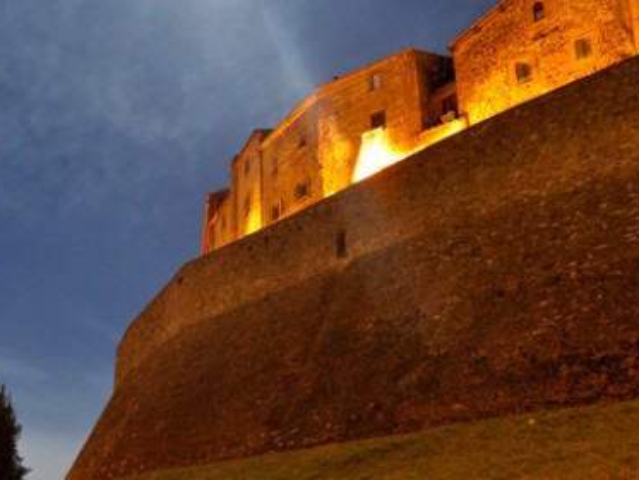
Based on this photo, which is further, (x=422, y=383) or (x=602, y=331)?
(x=422, y=383)

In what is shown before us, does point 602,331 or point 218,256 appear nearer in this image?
point 602,331

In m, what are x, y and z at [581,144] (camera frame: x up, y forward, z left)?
(2.00, 17.68, -5.51)

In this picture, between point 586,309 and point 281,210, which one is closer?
point 586,309

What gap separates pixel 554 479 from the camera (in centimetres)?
1077

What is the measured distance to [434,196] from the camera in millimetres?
21064

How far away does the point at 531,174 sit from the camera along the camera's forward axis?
18.5m

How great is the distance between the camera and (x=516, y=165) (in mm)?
18968

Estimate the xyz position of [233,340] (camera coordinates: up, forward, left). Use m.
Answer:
(-3.02, 25.65, 2.57)

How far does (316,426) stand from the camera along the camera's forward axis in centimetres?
1829

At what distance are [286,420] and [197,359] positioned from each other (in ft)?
26.5

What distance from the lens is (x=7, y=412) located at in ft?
91.1

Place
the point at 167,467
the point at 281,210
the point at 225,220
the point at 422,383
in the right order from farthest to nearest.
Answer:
the point at 225,220 > the point at 281,210 > the point at 167,467 > the point at 422,383

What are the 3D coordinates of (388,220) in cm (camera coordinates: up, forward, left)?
(52, 2231, -181)

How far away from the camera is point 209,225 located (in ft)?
181

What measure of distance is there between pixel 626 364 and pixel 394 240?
907cm

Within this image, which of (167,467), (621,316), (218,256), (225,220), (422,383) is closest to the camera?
(621,316)

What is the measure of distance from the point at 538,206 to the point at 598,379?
17.0 ft

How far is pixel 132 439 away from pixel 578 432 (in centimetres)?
1690

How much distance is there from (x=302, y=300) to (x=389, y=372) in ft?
21.4

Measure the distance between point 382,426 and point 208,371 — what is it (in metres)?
9.74

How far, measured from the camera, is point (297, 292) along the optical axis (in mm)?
24593

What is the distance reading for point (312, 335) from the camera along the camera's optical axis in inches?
862
